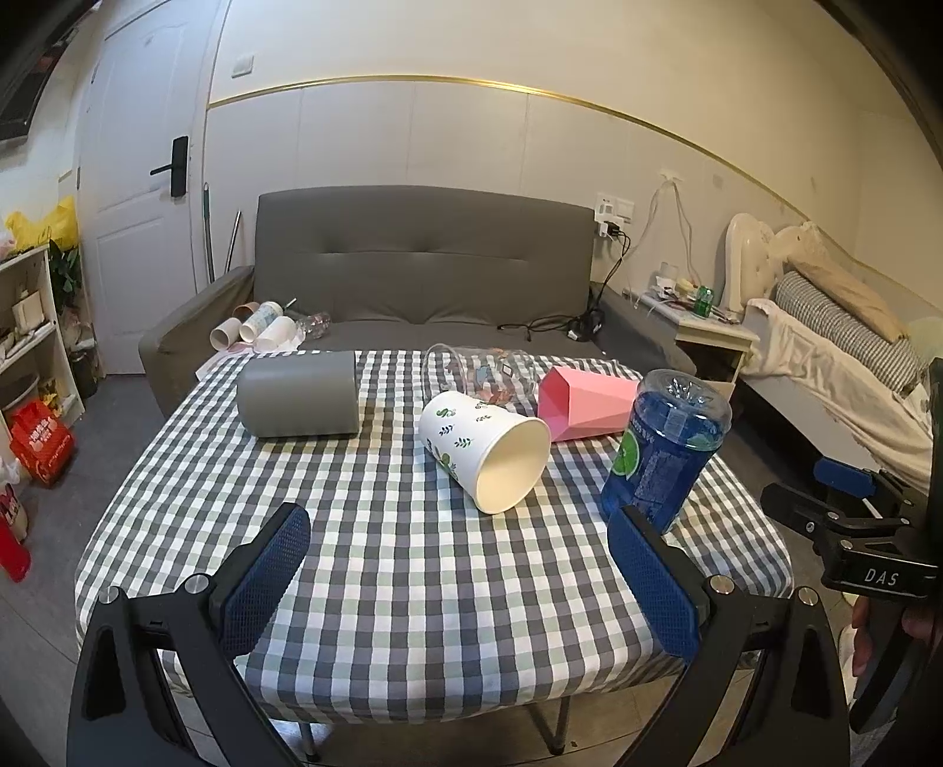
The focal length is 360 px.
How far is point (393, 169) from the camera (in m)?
1.023
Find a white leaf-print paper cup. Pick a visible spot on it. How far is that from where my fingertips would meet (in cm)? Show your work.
Where the fingertips would meet: pixel (457, 499), depth ≈ 13.1 cm
White leaf-print paper cup: pixel (502, 464), depth ≈ 26.5 cm
Ahead = object depth - fingertip depth = 26.5 - 13.1 = 13.4 cm
Right of the fingertips ≈ 3.3 cm
Down from the fingertips ≈ 0.9 cm
Straight-line distance = √(ahead² + right² + down²) = √(13.4² + 3.3² + 0.9²) = 13.8 cm
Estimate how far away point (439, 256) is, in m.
1.083
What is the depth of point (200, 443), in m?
0.271
